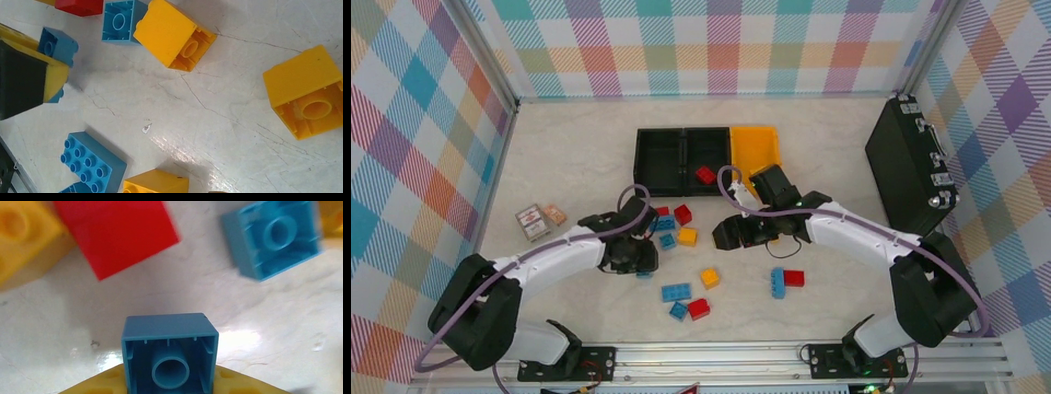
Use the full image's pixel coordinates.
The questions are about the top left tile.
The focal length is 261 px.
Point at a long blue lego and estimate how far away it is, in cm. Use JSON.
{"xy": [94, 162], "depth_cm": 22.8}
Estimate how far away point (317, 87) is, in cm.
11.7
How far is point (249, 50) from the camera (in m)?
0.165
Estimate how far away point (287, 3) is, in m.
0.151
